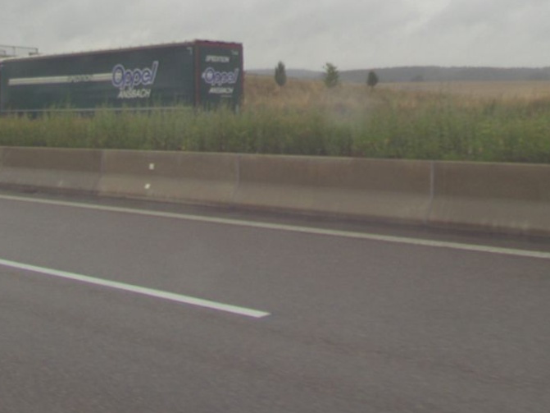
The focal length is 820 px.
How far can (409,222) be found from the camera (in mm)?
10861

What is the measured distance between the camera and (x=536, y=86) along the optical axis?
114ft

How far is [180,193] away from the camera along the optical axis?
1374cm

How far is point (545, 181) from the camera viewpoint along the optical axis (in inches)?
385

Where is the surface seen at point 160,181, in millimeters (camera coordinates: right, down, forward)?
(-1992, -435, 14234)

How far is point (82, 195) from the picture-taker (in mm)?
15523

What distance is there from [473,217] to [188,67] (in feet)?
69.8

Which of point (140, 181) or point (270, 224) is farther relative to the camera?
point (140, 181)

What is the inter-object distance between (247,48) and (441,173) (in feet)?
63.1

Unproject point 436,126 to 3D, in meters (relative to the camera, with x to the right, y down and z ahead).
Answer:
(2.23, -1.07, 11.25)

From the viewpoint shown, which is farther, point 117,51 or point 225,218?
point 117,51

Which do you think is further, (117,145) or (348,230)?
(117,145)

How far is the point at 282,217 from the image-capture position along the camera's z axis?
1223cm

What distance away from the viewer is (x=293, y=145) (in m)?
12.9

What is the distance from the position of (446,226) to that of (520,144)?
138 centimetres

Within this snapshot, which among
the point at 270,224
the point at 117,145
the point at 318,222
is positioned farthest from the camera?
the point at 117,145

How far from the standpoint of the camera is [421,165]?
35.6 feet

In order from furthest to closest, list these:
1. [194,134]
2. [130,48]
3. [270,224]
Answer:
[130,48] → [194,134] → [270,224]

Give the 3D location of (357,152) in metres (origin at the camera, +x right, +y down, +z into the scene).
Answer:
(1.21, -0.78, 11.97)

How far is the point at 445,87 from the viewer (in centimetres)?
1187

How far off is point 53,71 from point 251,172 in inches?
989

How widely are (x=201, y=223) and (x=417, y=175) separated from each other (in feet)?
9.68

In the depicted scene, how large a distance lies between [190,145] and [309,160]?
9.37 ft
